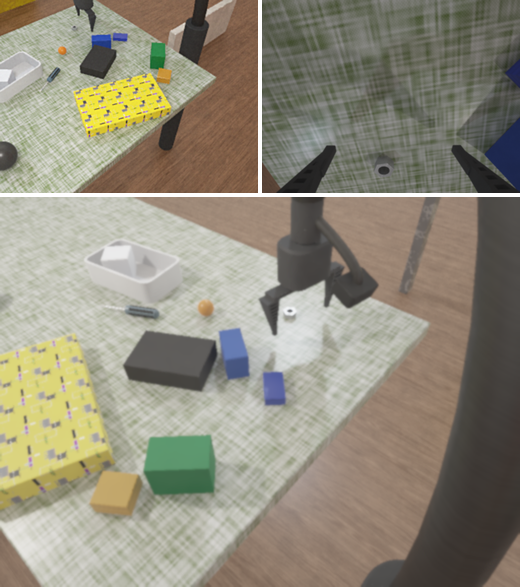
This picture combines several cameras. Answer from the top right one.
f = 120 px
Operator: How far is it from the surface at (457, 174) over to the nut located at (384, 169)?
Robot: Roughly 91 mm in a straight line.
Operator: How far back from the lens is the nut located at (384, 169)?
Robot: About 140 mm.
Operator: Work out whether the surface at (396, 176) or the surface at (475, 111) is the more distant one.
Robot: The surface at (396, 176) is the more distant one.
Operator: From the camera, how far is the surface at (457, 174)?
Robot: Its depth is about 151 mm.
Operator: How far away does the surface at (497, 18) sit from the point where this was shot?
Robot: Looks like 94 mm.
